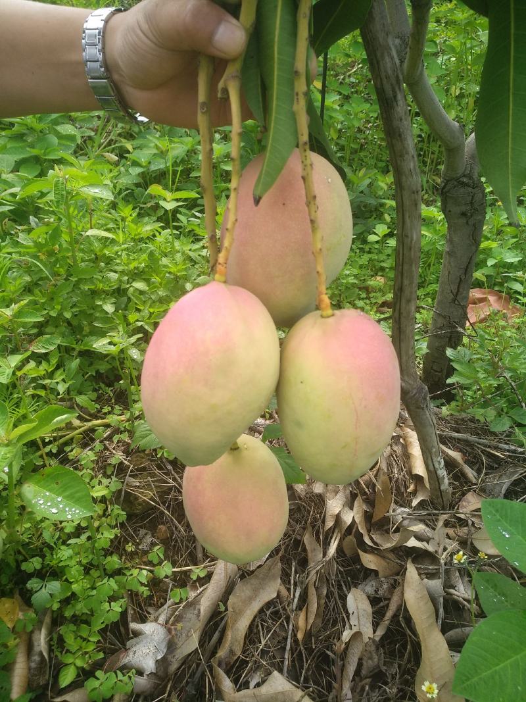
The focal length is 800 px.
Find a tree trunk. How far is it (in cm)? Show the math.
Position in the image: (455, 272)
Edges: (434, 394), (466, 149)
Size in pixels = √((466 - 434)² + (394 - 149)²) = 247 px
Physical size ≈ 33.3 cm
Distance from the camera = focal length · physical size / size in pixels = 800 · 33.3 / 247 = 107.9 cm
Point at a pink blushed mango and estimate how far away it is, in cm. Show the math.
Position in the image: (210, 371)
Edges: (180, 460), (238, 287)
Size in pixels = √((238 - 180)² + (460 - 287)²) = 182 px
Physical size ≈ 12.1 cm
Distance from the camera = focal length · physical size / size in pixels = 800 · 12.1 / 182 = 53.2 cm
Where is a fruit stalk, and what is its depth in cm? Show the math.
Position in the image: (208, 153)
Edges: (203, 54), (212, 269)
Size in pixels = √((212 - 203)² + (269 - 54)²) = 215 px
Physical size ≈ 15.6 cm
Distance from the camera = focal length · physical size / size in pixels = 800 · 15.6 / 215 = 58.0 cm
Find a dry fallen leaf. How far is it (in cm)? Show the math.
Position in the image: (248, 608)
Edges: (217, 664), (275, 556)
Size in pixels = √((275 - 217)² + (664 - 556)²) = 123 px
Physical size ≈ 13.9 cm
Distance from the camera = focal length · physical size / size in pixels = 800 · 13.9 / 123 = 90.4 cm
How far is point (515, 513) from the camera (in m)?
0.785
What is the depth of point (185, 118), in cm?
85.5
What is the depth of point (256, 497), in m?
0.661
